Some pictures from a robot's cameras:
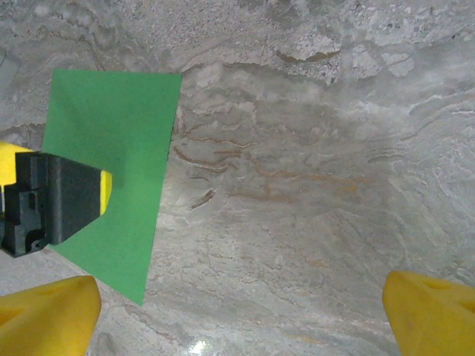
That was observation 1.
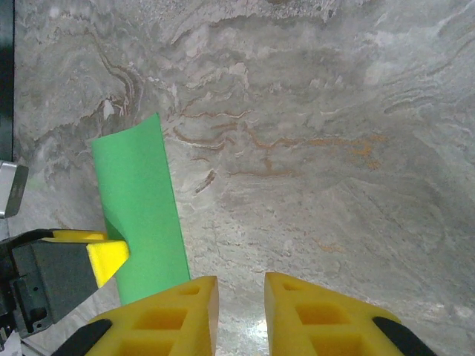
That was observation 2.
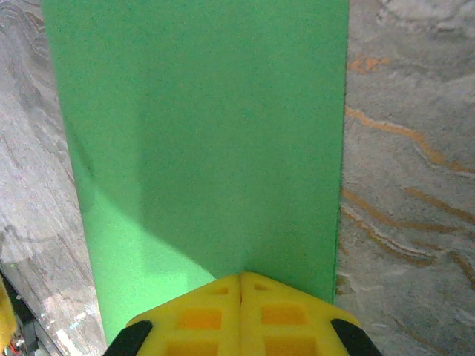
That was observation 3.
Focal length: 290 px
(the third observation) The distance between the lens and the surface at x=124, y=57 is one hundred six millimetres.
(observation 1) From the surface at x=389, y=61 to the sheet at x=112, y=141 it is two hundred thirty-two millimetres.
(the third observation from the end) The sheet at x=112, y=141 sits two hundred seventy millimetres from the camera.
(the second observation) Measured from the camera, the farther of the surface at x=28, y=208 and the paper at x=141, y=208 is the surface at x=28, y=208.
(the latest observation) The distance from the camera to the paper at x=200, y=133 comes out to ninety millimetres.
